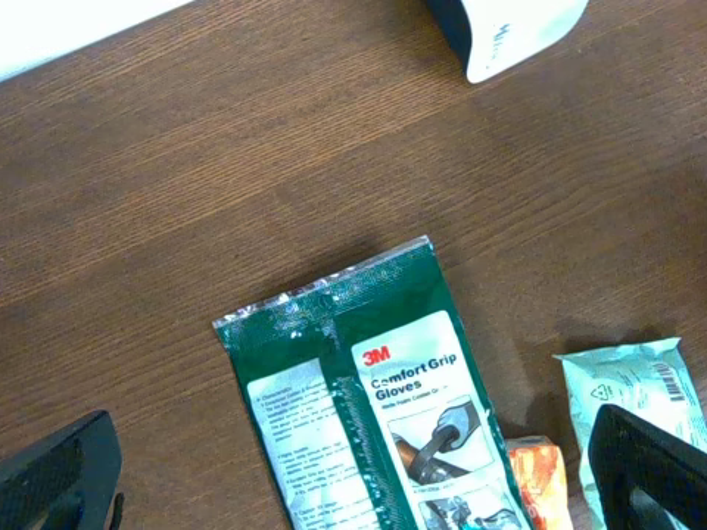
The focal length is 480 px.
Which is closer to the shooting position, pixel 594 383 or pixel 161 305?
pixel 594 383

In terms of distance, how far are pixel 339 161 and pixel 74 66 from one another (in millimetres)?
197

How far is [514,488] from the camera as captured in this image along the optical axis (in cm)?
26.1

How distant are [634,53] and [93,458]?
390mm

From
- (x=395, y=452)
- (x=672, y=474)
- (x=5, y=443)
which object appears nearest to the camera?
(x=672, y=474)

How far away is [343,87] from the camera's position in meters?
0.327

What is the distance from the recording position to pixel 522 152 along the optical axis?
1.050 ft

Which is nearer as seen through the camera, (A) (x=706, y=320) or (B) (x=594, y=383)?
(B) (x=594, y=383)

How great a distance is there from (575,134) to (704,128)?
90mm

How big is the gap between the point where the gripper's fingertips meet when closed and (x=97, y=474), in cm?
4.8

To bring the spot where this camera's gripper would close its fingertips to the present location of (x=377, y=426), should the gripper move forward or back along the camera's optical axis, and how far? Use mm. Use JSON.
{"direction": "forward", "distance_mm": 175}

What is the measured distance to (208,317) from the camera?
306mm

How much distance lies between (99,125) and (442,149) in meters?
0.233

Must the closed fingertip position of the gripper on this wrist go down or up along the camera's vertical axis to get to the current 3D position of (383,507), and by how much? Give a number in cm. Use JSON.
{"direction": "down", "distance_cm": 10.2}

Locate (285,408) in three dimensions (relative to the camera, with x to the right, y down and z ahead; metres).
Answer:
(-0.040, 0.085, 0.281)

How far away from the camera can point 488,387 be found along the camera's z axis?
0.980 ft

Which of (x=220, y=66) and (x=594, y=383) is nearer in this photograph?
(x=594, y=383)

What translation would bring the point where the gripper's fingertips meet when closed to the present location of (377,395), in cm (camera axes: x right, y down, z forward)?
(1.4, 4.0, 17.6)

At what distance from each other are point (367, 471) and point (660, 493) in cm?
21.7

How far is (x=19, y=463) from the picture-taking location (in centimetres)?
7.1

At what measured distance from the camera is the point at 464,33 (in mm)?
290

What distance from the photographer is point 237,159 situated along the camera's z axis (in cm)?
32.1

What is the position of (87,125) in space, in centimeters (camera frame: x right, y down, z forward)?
(-18.1, -9.5, 32.5)

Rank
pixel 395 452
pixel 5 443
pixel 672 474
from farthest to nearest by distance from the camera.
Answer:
1. pixel 5 443
2. pixel 395 452
3. pixel 672 474

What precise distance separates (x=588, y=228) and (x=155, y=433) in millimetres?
306

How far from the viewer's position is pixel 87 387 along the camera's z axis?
0.301 metres

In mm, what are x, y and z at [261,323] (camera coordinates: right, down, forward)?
(-55, 35, 289)
